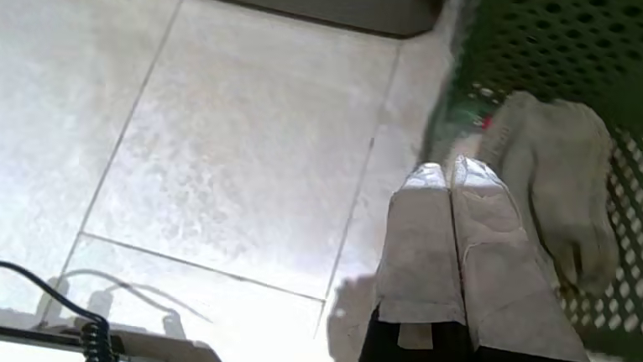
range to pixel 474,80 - 30.0 inches
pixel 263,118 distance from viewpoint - 32.6 inches
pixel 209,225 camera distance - 30.9 inches
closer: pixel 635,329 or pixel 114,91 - Pixel 635,329
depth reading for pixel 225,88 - 33.2 inches
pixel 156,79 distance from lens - 33.4 inches
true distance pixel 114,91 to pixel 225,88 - 6.1 inches
